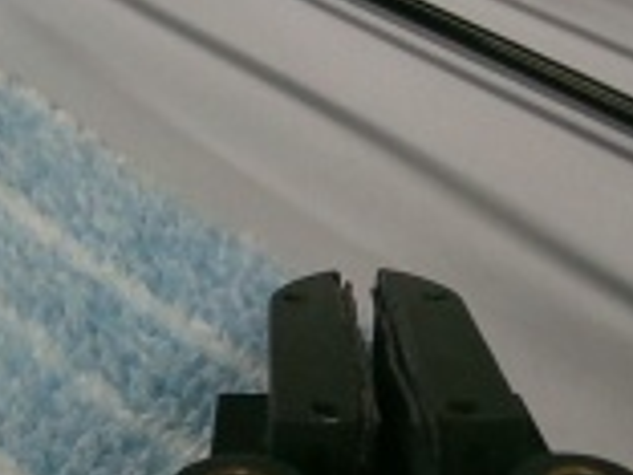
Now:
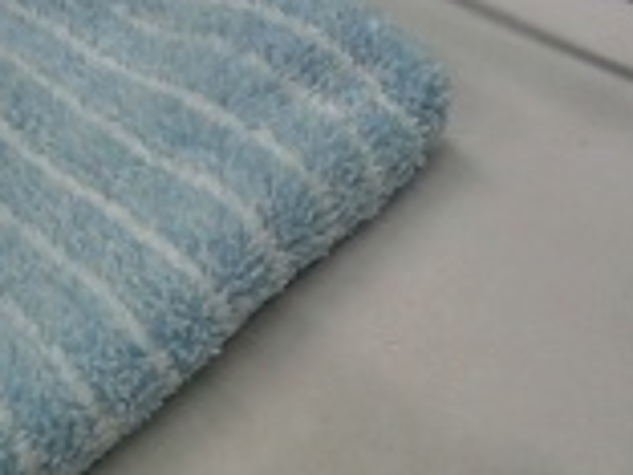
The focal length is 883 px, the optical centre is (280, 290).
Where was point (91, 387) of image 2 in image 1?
out of view
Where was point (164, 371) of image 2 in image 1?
out of view
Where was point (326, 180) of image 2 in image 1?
out of view
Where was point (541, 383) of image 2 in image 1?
out of view
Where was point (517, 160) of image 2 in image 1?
out of view
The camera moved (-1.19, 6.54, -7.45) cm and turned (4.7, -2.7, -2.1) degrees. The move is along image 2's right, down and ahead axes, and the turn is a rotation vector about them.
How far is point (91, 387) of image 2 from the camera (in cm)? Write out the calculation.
In image 1: out of view, so can't triangulate
Depth by eye ≈ 15.2 cm
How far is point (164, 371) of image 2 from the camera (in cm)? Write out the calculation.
In image 1: out of view, so can't triangulate
Depth by eye ≈ 15.6 cm
